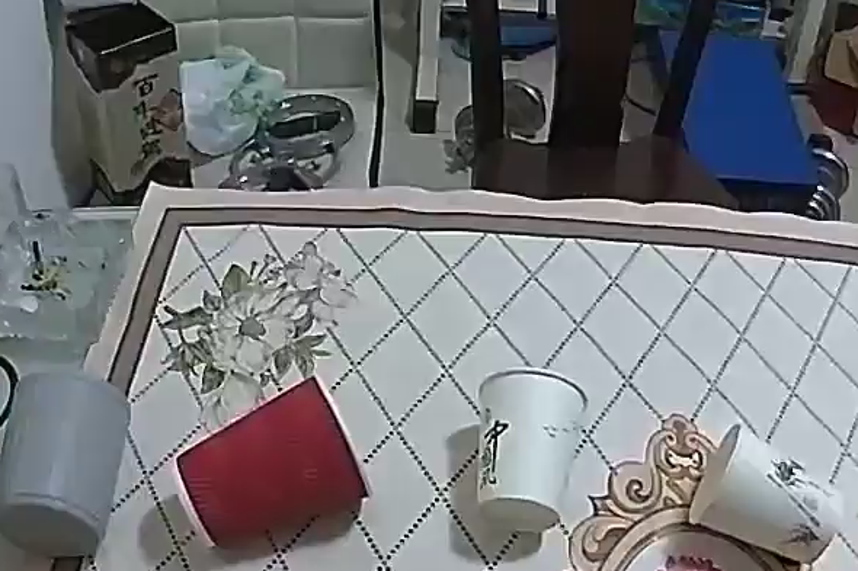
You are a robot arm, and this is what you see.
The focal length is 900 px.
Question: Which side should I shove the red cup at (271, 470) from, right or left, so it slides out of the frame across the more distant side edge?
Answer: left

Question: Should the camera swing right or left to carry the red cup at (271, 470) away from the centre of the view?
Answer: right

